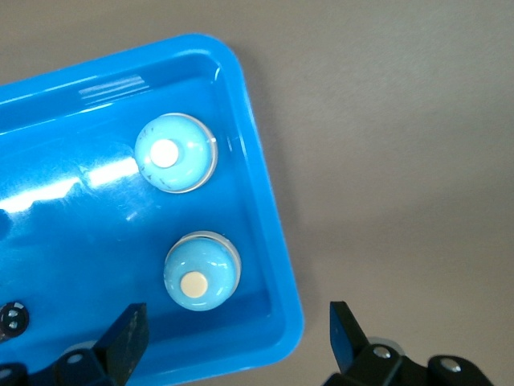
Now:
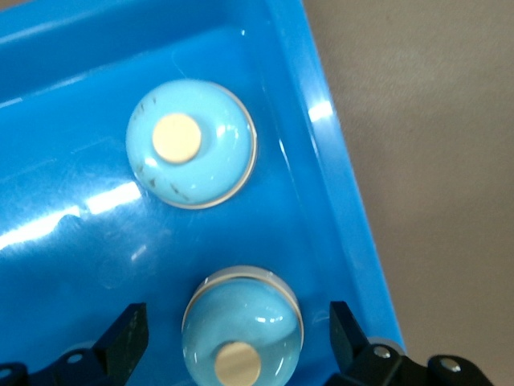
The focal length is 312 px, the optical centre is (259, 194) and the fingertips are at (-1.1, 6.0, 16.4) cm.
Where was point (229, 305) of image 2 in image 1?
[192, 252]
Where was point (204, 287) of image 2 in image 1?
[180, 242]
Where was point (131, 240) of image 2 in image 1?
[134, 211]
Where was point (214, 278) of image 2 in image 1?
[186, 237]
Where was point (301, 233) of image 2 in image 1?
[242, 212]
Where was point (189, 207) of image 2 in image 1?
[172, 192]
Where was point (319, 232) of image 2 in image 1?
[251, 212]
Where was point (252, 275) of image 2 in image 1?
[210, 236]
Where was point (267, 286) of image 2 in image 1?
[218, 243]
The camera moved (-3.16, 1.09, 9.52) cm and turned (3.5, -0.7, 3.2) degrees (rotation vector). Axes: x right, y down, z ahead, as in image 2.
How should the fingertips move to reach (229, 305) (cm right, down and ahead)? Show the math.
In image 1: (192, 252)
Lens distortion: small
Without the rotation = (192, 252) rotated by (-3.5, 0.7, -3.2) degrees = (199, 275)
Shift in x = 199 − 229 = -30 px
Pixels from centre = 199 − 259 = -60 px
Depth = (focal length × move right − pixels from centre × move ahead) / shift = (312 × (-3.16) − (-60) × 9.52) / (-30) = (-985.92 − (-571.2)) / (-30) = -414.72 / (-30) = 13.8 cm
Right of the camera = (x − centre x) × depth / focal length = (229 − 259) × 13.8 / 312 = -1.3 cm
Down from the camera = (y − centre y) × depth / focal length = (305 − 194) × 13.8 / 312 = 4.9 cm
Offset = (right, down, depth) − fingertips = (-1.3, 4.9, 13.8) − (-1.1, 6.0, 16.4) = (-0.2, -1.1, -2.6) cm
Between the fingers? maybe
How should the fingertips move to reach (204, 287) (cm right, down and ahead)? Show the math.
In image 1: (180, 242)
Lens distortion: small
Without the rotation = (180, 242) rotated by (-3.5, 0.7, -3.2) degrees = (186, 266)
Shift in y = 266 − 287 = -21 px
Pixels from centre = 266 − 194 = 72 px
Depth = (focal length × move down − pixels from centre × move ahead) / shift = (312 × 1.09 − 72 × 9.52) / (-21) = (340.08 − 685.44) / (-21) = -345.36 / (-21) = 16.4 cm
Right of the camera = (x − centre x) × depth / focal length = (204 − 259) × 16.4 / 312 = -2.9 cm
Down from the camera = (y − centre y) × depth / focal length = (287 − 194) × 16.4 / 312 = 4.9 cm
Offset = (right, down, depth) − fingertips = (-2.9, 4.9, 16.4) − (-1.1, 6.0, 16.4) = (-1.8, -1.1, 0.0) cm
Between the fingers? maybe
